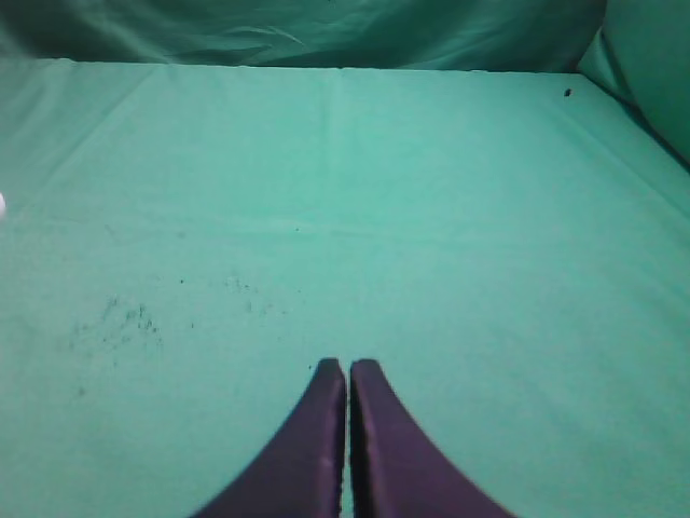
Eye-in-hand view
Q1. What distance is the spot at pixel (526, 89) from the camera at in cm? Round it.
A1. That's 63 cm.

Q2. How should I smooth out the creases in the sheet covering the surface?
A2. Pull its edges gently outward.

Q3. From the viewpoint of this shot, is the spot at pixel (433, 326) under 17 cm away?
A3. No.

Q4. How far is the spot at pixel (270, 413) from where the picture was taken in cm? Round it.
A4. Around 27 cm.

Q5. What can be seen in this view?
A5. A green sheet with some dark marks over a flat surface, a bit of something white at the left edge, and the dark gripper fingers at the bottom.

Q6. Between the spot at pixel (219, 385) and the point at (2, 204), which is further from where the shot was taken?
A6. Looks like the point at (2, 204).

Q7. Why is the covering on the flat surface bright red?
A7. It isn't red; it's green.

